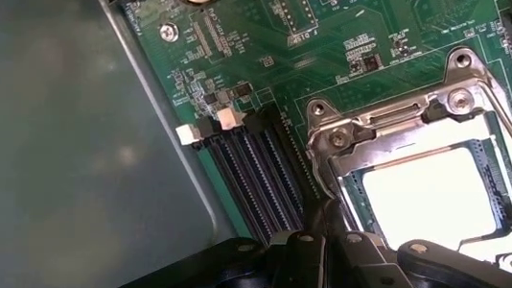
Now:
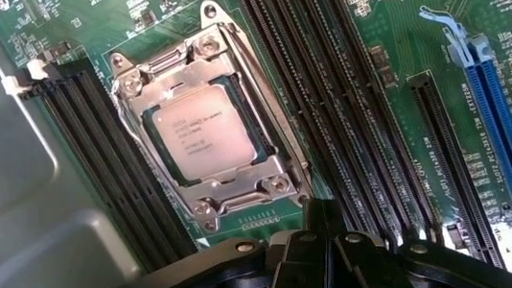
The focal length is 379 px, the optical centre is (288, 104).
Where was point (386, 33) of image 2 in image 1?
out of view
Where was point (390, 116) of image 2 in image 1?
out of view
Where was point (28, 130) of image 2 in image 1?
[187, 181]
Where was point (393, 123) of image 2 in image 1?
out of view
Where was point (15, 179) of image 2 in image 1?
[185, 244]
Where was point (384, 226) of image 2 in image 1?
out of view
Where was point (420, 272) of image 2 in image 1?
on the gripper
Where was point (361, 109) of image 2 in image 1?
out of view
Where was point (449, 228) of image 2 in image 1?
out of view
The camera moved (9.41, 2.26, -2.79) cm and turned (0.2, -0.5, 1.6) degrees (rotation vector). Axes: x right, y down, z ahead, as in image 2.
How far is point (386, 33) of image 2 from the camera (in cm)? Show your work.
Same point in image 1: out of view, so can't triangulate
Estimated depth: about 14.3 cm
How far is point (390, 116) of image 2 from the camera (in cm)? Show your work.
Same point in image 1: out of view, so can't triangulate
Estimated depth: about 15.1 cm
